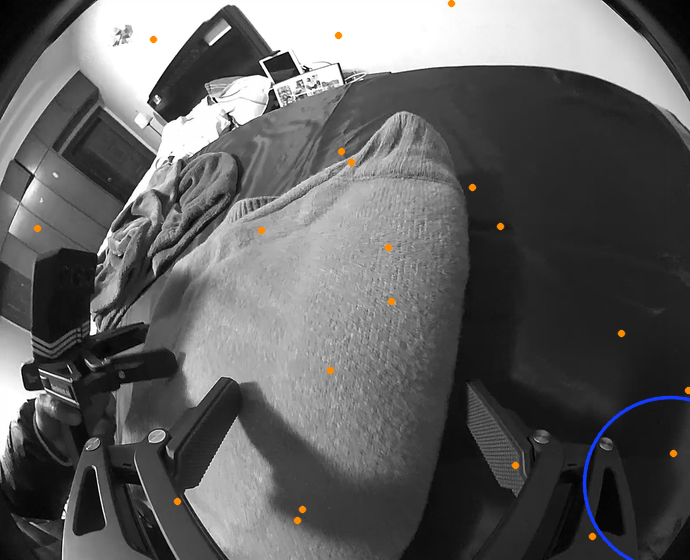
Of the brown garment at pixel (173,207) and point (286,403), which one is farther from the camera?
The brown garment at pixel (173,207), by depth.
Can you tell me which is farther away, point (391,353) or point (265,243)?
It's point (265,243).
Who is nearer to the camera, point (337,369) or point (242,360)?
Point (337,369) sits closer.
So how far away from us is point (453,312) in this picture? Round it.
The camera is 11 centimeters from point (453,312).
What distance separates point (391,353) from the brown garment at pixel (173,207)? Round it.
It comes to 43 centimeters.
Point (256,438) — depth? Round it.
10 centimeters, roughly.
